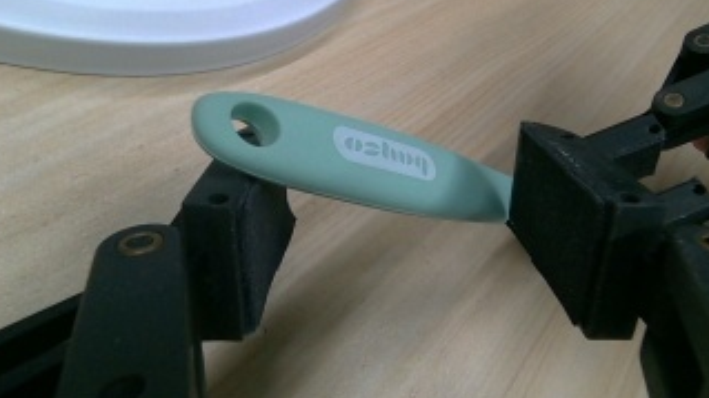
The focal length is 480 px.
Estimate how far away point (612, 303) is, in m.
0.078
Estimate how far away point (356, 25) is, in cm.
17.4
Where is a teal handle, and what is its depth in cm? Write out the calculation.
Location: (330, 154)
Endpoints: (340, 199), (360, 120)
Span in pixels = √((360 - 340)² + (199 - 120)²) = 81 px
True span ≈ 1.5 cm
Distance from the camera = focal length × true span / span in pixels = 480 × 1.5 / 81 = 8.9 cm
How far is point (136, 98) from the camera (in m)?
0.122
